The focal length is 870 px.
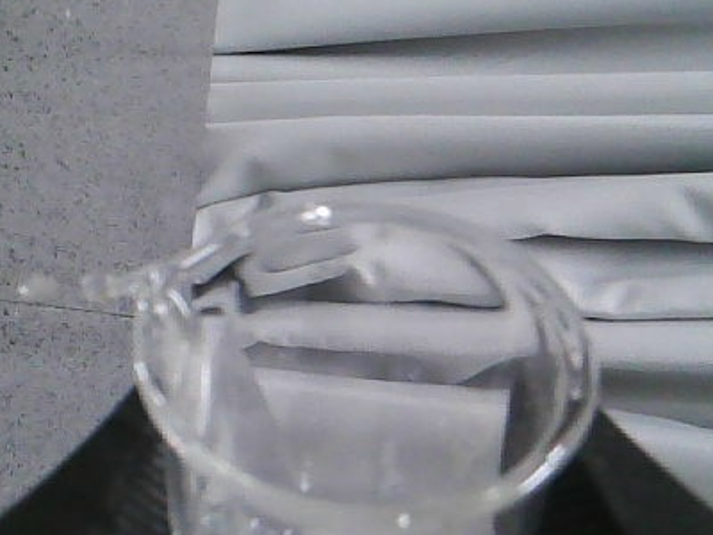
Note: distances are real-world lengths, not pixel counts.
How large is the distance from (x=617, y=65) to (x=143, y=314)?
56.3 cm

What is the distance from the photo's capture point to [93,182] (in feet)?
1.632

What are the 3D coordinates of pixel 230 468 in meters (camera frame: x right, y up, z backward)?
(-0.012, -0.018, -0.083)

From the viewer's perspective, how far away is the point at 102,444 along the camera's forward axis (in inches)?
3.70

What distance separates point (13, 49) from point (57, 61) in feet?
0.128

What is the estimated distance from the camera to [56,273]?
46.8cm

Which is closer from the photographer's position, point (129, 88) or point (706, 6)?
point (129, 88)

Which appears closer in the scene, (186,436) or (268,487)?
(268,487)

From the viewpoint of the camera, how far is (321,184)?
63.5 cm

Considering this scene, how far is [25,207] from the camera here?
0.436 m

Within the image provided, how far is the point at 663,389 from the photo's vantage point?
573 mm

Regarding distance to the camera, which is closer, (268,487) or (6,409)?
(268,487)

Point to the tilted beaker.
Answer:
(366,395)

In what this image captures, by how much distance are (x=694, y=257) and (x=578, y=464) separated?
0.519 m

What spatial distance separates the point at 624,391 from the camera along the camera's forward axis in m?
0.579

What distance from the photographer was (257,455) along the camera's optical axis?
0.432 feet

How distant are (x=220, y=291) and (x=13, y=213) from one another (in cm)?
35.0

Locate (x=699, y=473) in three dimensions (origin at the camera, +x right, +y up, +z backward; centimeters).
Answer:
(21.2, -12.6, -55.3)
